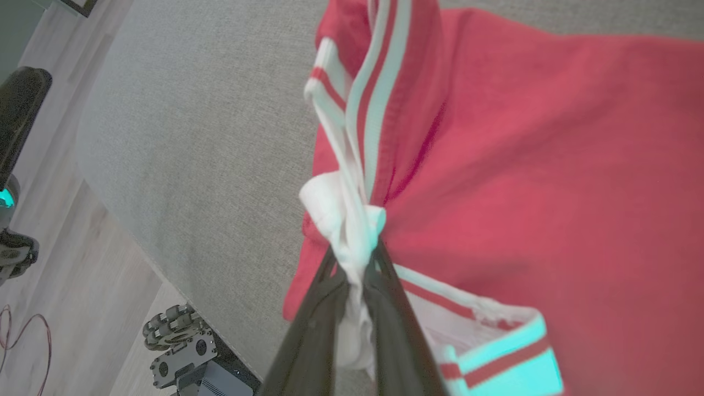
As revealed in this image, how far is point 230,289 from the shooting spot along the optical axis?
7.61 inches

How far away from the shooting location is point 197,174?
21.8 cm

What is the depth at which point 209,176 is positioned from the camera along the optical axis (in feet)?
0.688

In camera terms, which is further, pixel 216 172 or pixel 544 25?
pixel 216 172

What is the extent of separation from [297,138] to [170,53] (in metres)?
0.216

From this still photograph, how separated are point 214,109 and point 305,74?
3.57 inches

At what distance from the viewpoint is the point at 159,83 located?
0.880 ft

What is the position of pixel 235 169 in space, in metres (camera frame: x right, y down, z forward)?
(-0.084, -0.037, 0.195)

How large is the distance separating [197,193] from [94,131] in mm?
258

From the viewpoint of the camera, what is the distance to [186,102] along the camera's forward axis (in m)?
0.237

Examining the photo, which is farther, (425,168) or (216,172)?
(216,172)

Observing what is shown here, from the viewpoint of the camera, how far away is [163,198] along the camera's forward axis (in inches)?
9.54

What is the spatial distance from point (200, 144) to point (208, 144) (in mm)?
11

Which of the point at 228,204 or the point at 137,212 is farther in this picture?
the point at 137,212

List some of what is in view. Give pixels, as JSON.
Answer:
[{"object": "red fabric garment", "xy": [550, 165]}]

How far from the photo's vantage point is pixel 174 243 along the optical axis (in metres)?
0.232

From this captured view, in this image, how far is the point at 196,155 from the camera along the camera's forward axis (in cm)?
22.1

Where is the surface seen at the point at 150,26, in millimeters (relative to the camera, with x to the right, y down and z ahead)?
(-240, -230, 309)
